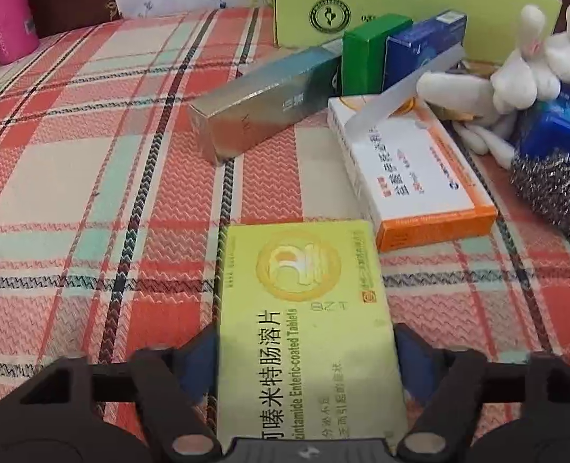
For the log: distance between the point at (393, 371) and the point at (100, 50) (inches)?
15.9

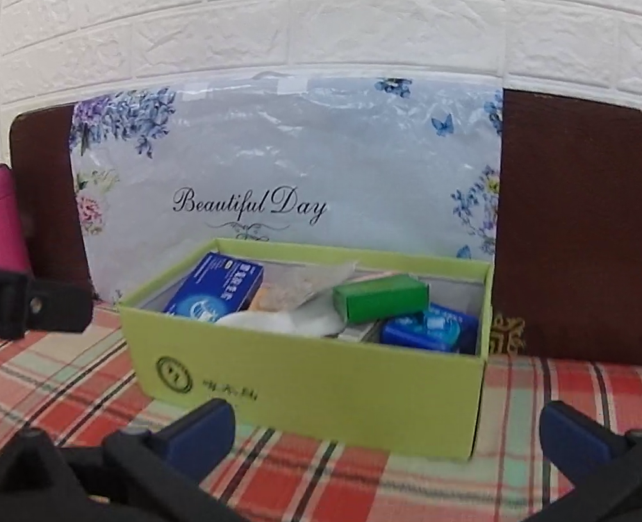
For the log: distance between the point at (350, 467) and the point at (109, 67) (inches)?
19.7

